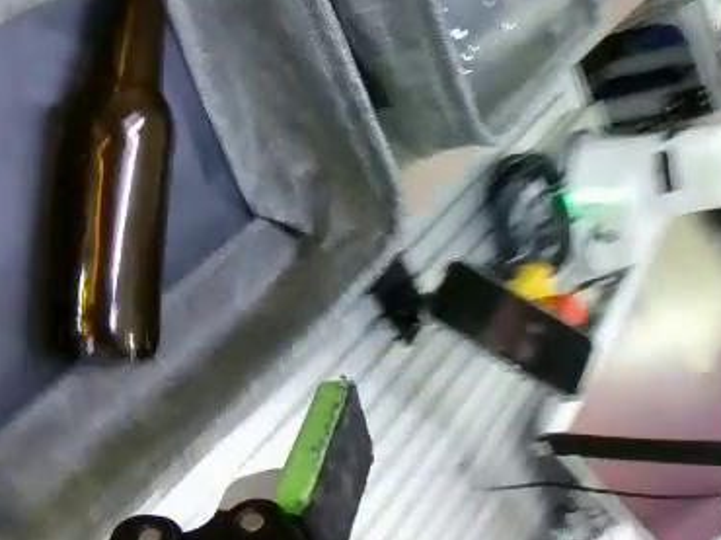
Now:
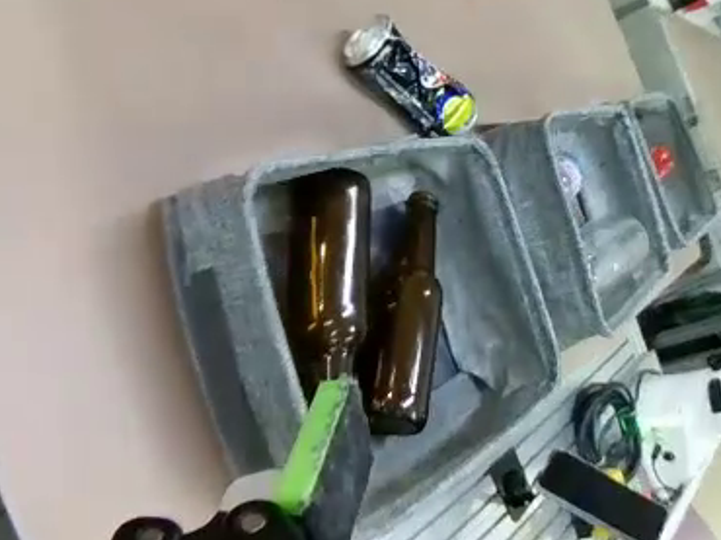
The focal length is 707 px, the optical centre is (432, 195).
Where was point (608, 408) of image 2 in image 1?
[533, 184]
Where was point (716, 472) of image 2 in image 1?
[666, 251]
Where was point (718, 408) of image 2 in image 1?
[670, 186]
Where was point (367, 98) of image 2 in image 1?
out of view
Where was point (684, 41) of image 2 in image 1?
out of view
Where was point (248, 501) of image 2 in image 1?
on the gripper
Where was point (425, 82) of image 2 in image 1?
out of view
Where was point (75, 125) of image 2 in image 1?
out of view
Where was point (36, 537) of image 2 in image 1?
out of view
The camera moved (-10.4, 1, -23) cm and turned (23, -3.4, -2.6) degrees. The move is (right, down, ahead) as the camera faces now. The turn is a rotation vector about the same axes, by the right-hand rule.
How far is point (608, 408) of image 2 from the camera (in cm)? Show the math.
In image 1: (533, 184)
Lens distortion: too large to triangulate
Estimated depth ≈ 102.6 cm
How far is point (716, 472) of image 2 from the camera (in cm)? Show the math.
In image 1: (666, 251)
Lens distortion: too large to triangulate
Estimated depth ≈ 119.1 cm
